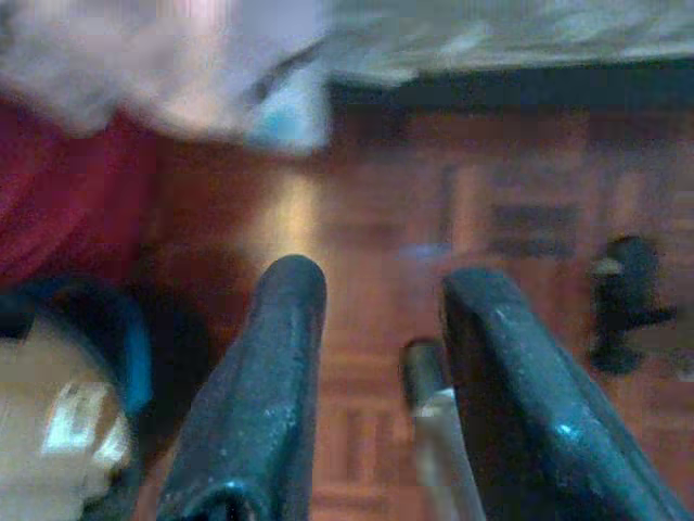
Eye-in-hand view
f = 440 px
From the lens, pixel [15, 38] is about 32.4 cm away.
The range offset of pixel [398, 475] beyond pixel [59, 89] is 32.0 cm.
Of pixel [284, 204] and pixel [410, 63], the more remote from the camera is pixel [284, 204].
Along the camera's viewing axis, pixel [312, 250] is 66.6 cm out.
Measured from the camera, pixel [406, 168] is 63.8 cm away.
